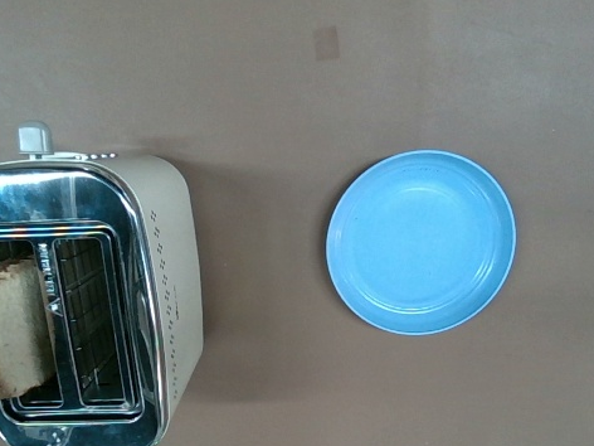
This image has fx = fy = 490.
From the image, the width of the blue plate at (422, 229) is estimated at 19.9 cm.
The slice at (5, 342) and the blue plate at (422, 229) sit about 40.5 cm from each other.
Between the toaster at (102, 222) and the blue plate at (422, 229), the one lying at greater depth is the blue plate.
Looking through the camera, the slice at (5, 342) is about 35.4 cm away.
